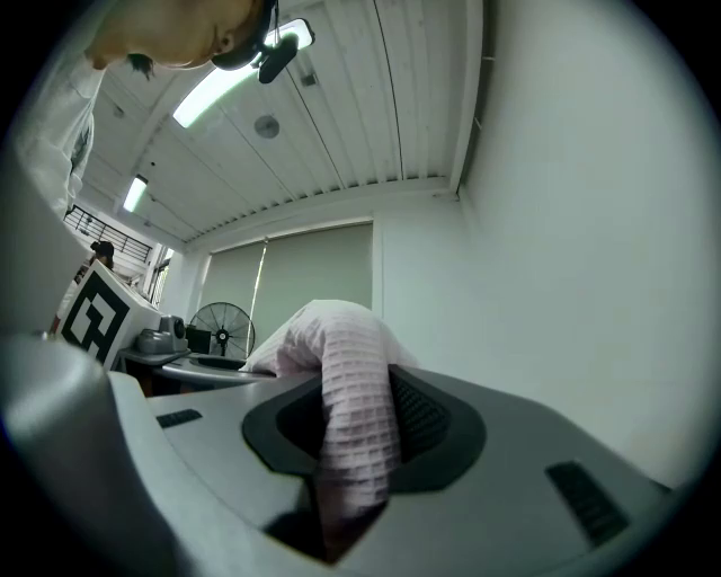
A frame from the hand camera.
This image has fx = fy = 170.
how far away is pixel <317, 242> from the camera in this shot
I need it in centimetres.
I'd estimate 222.4 centimetres.

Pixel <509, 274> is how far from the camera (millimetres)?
I'd estimate 995 millimetres.

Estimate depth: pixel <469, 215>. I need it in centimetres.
152.6 centimetres from the camera.

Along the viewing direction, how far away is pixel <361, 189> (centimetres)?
It's about 195.4 centimetres away.

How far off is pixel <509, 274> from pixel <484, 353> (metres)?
Looks like 0.677 metres.

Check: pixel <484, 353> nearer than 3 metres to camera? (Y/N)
Y

